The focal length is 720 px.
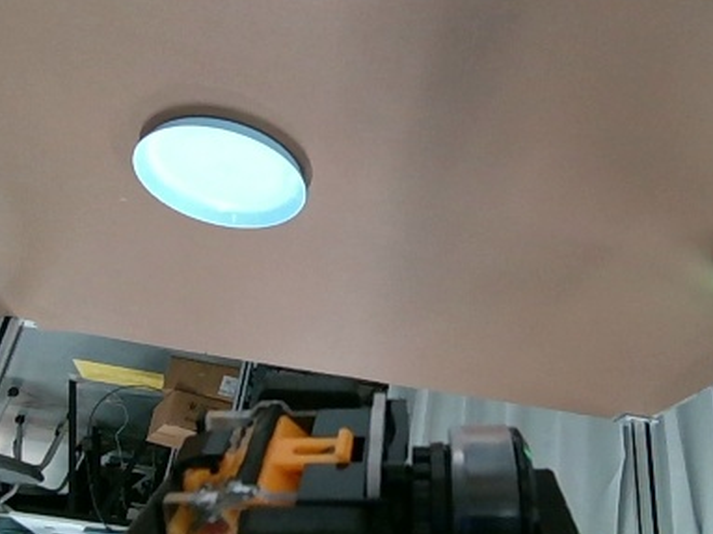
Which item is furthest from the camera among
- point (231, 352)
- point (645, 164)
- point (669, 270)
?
point (231, 352)

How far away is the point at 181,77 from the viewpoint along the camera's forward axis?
2.204 feet

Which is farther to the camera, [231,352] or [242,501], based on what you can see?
[231,352]

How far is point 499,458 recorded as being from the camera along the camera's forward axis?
13.5 cm

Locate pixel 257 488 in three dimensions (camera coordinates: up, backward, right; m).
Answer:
(-0.038, -0.128, -0.017)

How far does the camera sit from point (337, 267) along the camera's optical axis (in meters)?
0.960

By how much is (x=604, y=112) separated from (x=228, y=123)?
0.360 metres

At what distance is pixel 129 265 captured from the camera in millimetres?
1033

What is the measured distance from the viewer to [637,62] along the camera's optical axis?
57.5cm

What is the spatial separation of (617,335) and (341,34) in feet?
2.179

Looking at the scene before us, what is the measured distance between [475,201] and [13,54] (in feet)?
1.564

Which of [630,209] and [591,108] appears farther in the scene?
[630,209]

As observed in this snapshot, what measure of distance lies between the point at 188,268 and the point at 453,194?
1.386ft

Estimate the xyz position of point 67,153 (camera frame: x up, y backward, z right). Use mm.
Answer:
(126, -807, -315)

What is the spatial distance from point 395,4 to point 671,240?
0.446 metres

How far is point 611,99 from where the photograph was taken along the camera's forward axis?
2.032ft

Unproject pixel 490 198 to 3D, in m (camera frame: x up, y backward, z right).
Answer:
(0.075, -0.775, 0.147)

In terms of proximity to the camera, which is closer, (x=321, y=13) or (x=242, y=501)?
(x=242, y=501)

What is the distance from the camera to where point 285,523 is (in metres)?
0.120

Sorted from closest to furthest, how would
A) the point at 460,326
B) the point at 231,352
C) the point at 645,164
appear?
the point at 645,164
the point at 460,326
the point at 231,352

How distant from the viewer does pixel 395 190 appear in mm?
788

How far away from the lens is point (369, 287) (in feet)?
3.295

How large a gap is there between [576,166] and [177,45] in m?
0.396
